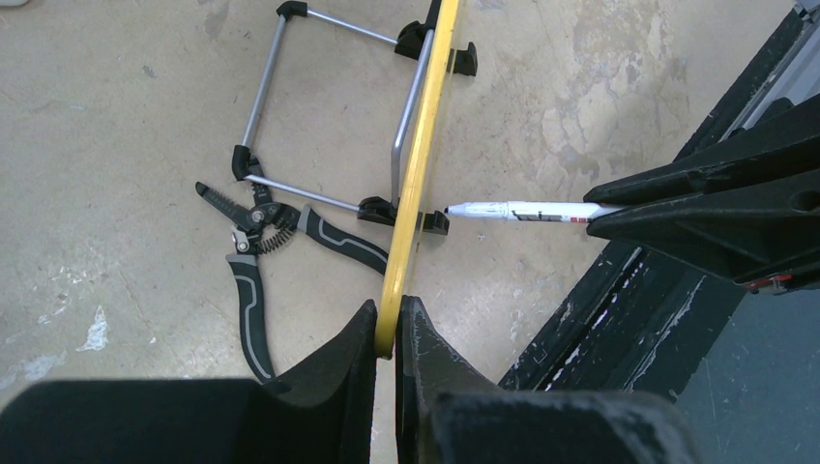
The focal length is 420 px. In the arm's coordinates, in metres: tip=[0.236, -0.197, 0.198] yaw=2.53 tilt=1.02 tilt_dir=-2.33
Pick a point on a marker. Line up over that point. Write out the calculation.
Marker: pixel (550, 212)
Going straight down, the gripper lands at: (348, 304)
Error right in the image ≈ 0.082 m
Error up in the image ≈ 0.044 m
Image right, in the arm's axes = (cos(yaw), sin(yaw)) = (cos(2.53), sin(2.53)) = (-0.819, 0.574)
Image up, in the arm's axes = (-sin(yaw), cos(yaw)) = (-0.574, -0.819)
Move = error right · image right + error up · image up = 0.082 · (-0.819, 0.574) + 0.044 · (-0.574, -0.819) = (-0.092, 0.011) m
Goal = tip + move = (0.236, -0.197) + (-0.092, 0.011) = (0.144, -0.186) m
Distance to move = √((-0.092)² + 0.011²) = 0.093 m
Lined up before the move (within 0.02 m)? 0.093 ≥ 0.02, so no
